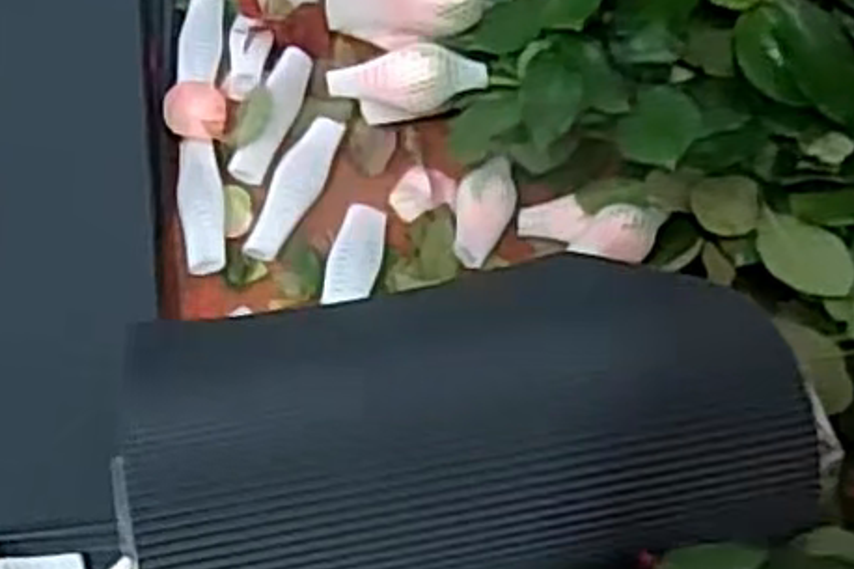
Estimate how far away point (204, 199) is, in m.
0.618
